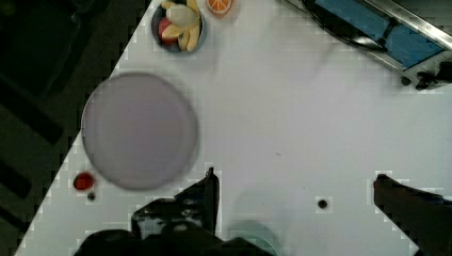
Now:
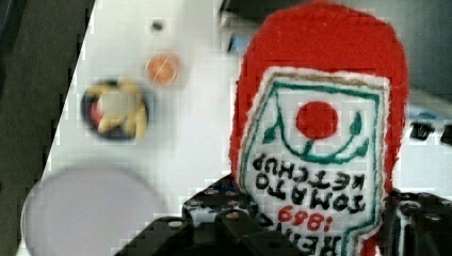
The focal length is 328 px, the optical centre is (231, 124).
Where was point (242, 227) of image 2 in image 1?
on the gripper
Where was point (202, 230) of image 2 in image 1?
on the gripper
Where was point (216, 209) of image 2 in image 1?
on the gripper
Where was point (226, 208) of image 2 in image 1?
on the gripper
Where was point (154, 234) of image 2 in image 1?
on the gripper
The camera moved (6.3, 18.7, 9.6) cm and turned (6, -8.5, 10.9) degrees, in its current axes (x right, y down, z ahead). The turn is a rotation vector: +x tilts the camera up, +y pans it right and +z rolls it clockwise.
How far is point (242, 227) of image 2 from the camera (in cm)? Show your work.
In image 1: it moves with the camera, so can't triangulate
Depth by eye ≈ 10.1 cm
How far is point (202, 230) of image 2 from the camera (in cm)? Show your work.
In image 1: it moves with the camera, so can't triangulate
Depth by eye ≈ 10.9 cm
